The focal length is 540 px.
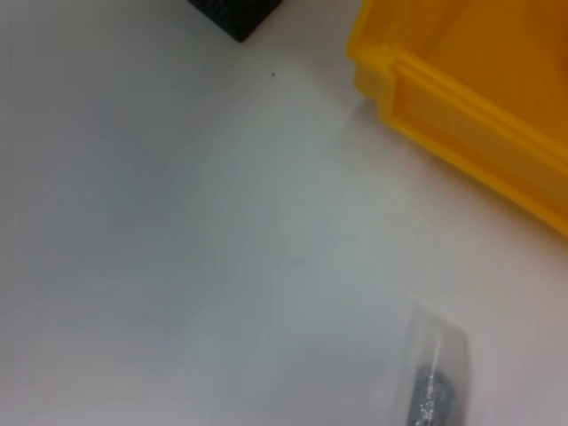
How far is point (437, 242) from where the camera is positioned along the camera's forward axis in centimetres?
20.3

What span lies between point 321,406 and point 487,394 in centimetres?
5.8

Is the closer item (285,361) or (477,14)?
(285,361)

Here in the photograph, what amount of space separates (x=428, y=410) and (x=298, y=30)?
15.5cm

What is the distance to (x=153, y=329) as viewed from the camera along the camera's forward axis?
0.660 feet

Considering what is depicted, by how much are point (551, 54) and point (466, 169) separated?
7.5 cm

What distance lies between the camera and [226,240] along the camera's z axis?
0.207 metres

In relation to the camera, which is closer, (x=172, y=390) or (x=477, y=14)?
(x=172, y=390)

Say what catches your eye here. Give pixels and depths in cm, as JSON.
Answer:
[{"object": "bin", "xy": [461, 98], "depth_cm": 15.2}, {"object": "pen holder", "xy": [234, 13], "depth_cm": 20.8}]

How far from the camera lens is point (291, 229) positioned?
0.677ft

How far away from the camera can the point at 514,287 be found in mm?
198

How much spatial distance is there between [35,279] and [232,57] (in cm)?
11.7

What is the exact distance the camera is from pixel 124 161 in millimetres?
215

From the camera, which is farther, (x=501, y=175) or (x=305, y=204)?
(x=305, y=204)

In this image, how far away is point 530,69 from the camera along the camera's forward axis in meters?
0.214

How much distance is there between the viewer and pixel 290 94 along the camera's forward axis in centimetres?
21.8

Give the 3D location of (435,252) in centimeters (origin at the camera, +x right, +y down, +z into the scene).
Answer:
(5.4, 1.4, 20.2)

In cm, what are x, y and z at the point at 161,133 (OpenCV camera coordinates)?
(-5.2, -3.2, 21.7)
